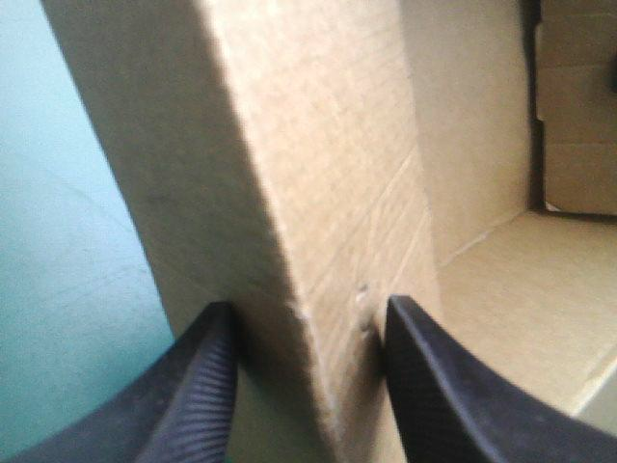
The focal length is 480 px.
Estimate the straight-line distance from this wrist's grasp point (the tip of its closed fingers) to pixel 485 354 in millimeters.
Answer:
114

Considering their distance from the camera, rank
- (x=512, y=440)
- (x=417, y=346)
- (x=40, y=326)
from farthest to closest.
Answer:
(x=40, y=326), (x=417, y=346), (x=512, y=440)

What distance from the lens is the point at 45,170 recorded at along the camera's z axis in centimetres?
39.6

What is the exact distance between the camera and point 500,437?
6.2cm

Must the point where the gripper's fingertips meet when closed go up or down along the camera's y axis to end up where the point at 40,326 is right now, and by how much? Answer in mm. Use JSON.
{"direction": "down", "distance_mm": 53}

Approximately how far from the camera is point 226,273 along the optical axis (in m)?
0.110

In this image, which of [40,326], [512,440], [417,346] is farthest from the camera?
[40,326]

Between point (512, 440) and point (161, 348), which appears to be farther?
point (161, 348)

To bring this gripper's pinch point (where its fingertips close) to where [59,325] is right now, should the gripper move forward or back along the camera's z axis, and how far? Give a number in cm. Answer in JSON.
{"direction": "forward", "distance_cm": 22.6}

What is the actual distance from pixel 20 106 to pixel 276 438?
0.400m

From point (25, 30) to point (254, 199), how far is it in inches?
18.65

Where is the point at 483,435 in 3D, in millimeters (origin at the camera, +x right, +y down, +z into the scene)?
(23, 30, 63)

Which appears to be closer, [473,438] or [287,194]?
[473,438]

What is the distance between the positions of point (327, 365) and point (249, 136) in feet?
0.170

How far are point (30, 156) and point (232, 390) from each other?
0.364m

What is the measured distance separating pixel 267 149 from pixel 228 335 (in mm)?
44

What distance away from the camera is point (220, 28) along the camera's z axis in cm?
8.0

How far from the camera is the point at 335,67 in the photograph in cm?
11.3

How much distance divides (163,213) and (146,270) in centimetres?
28.0

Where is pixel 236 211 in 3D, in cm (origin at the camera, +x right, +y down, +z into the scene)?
(-1.3, 0.1, 9.4)

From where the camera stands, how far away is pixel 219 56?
8.2 cm

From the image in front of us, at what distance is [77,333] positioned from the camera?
0.347m

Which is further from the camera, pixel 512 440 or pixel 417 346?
pixel 417 346

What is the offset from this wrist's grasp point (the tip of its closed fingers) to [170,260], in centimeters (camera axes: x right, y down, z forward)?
(-4.0, -1.6, 1.6)

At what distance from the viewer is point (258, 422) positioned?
0.443 feet

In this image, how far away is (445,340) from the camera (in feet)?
0.302

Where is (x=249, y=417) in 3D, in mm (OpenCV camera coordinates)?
(-16, 61, 139)
